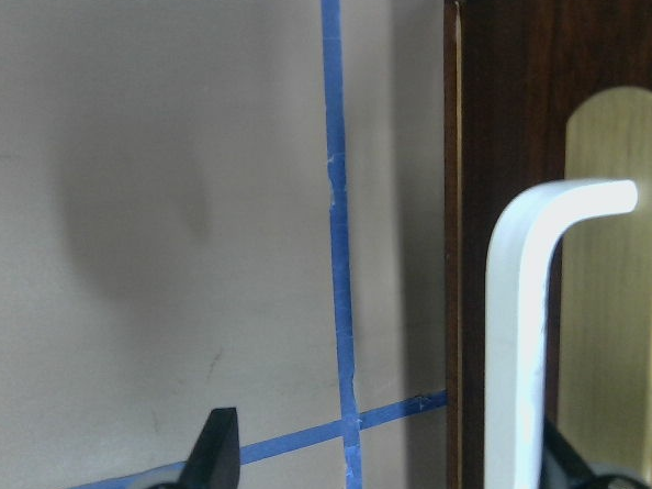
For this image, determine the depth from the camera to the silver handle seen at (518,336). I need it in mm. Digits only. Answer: 129
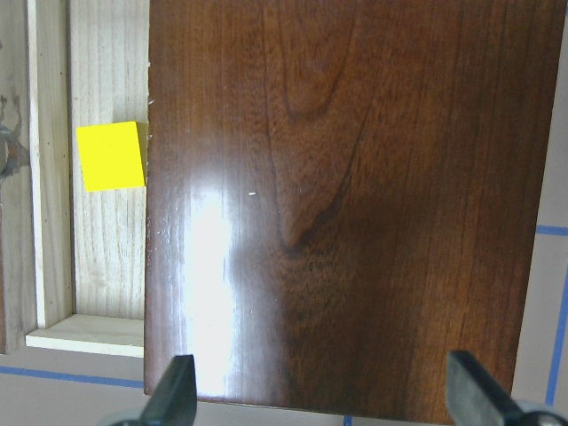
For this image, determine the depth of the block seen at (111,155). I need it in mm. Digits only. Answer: 317
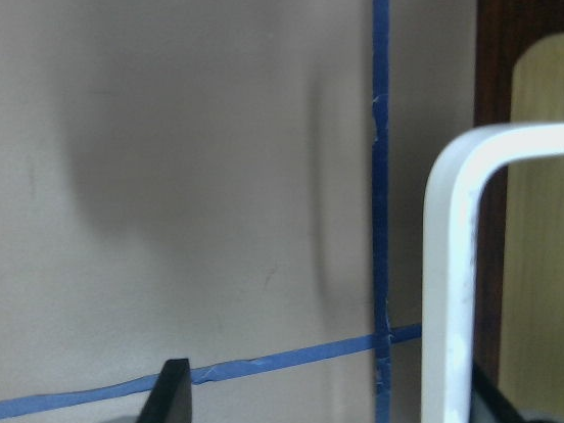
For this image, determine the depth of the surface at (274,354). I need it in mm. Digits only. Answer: 280
